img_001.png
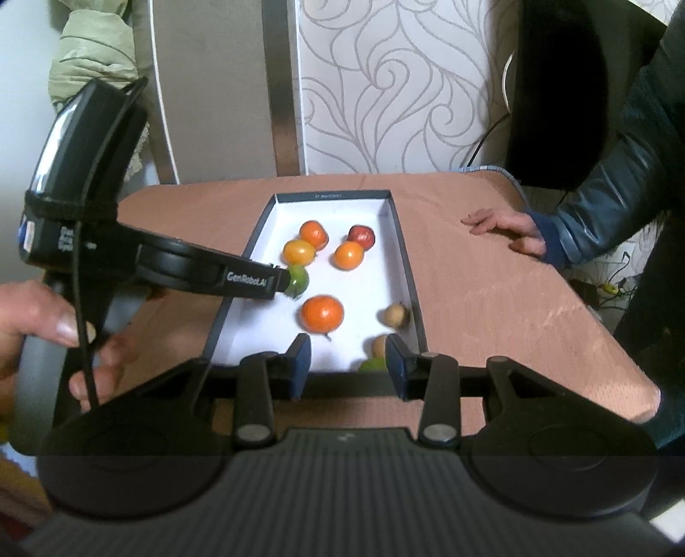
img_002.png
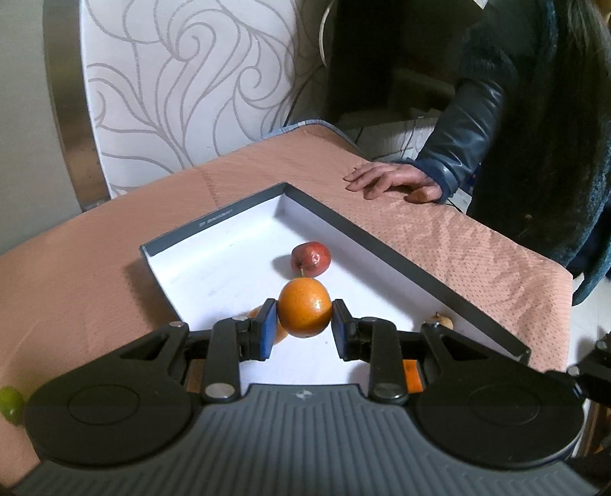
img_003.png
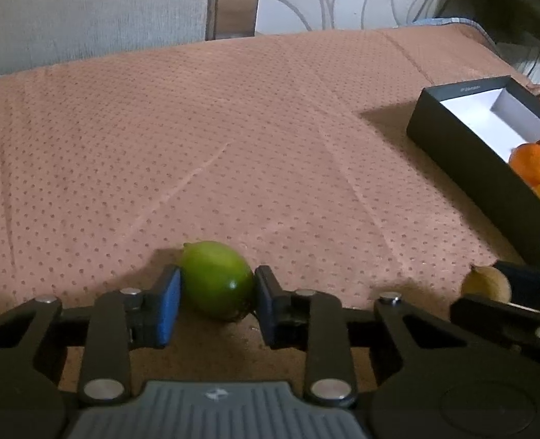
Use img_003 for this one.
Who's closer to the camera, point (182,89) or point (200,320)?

Point (200,320)

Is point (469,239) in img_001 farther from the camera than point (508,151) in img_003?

Yes

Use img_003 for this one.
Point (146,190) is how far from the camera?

207 mm

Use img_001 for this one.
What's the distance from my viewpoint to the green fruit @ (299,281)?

324 mm

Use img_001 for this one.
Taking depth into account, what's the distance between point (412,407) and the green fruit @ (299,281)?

169 mm

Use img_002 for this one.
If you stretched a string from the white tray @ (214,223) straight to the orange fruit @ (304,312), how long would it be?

168 mm

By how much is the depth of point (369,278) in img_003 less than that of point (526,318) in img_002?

40 mm

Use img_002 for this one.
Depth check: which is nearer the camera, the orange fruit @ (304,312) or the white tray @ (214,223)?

The orange fruit

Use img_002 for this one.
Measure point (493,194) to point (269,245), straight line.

459 mm

